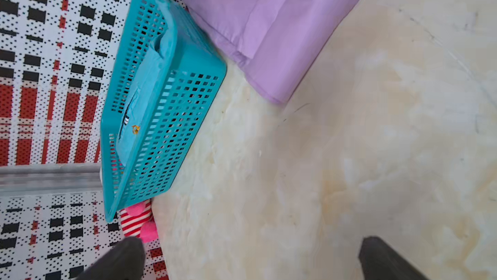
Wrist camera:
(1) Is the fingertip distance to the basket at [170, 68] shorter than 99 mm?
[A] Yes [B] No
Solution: B
